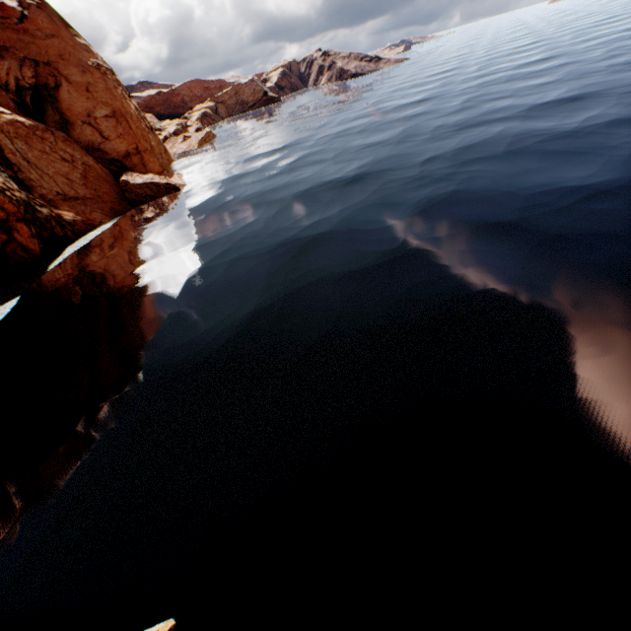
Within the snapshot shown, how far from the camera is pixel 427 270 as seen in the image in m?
12.1

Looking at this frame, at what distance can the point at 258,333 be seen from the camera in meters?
11.5

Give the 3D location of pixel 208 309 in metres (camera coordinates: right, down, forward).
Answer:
(-4.62, -0.28, 13.62)

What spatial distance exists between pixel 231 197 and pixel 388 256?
18037 millimetres

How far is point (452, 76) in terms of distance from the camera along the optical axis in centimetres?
5272

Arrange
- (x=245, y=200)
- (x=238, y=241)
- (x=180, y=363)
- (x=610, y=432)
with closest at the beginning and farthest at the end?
(x=610, y=432) → (x=180, y=363) → (x=238, y=241) → (x=245, y=200)

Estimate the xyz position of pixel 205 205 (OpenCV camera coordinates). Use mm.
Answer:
(-9185, -9185, 26359)

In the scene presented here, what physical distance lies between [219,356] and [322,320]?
382cm

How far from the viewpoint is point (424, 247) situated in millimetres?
13352

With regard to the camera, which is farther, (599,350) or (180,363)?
(180,363)

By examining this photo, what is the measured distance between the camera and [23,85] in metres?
29.6

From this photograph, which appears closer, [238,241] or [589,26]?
[238,241]

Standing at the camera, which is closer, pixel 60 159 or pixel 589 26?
pixel 60 159

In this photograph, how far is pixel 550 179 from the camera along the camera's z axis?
50.8ft

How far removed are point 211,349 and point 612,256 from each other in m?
13.8

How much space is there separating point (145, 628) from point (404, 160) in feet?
86.6

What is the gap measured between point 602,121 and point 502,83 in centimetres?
2405

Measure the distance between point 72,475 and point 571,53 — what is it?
2621 inches

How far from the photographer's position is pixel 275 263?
15.4m

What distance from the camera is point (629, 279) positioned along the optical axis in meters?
9.31

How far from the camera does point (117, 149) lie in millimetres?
36531

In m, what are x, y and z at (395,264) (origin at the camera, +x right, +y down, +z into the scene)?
(3.28, -2.07, 12.87)

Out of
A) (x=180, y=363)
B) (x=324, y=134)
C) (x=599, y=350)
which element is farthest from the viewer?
(x=324, y=134)
